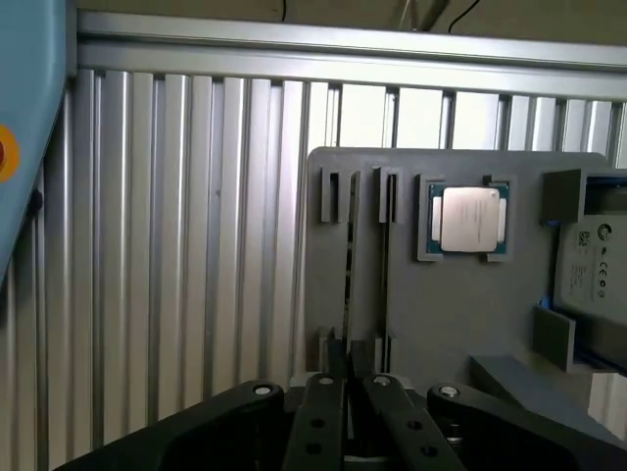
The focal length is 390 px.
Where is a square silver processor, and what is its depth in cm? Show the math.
Position in the image: (471, 208)
Edge pixels: (471, 187), (471, 251)
Size in the image = 251 - 187 = 64 px
Physical size ≈ 4.2 cm
Distance from the camera = focal length · physical size / size in the image = 390 · 4.2 / 64 = 25.6 cm
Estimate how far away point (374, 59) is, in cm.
26.4
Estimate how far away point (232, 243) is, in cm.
27.1
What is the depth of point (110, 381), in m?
0.275
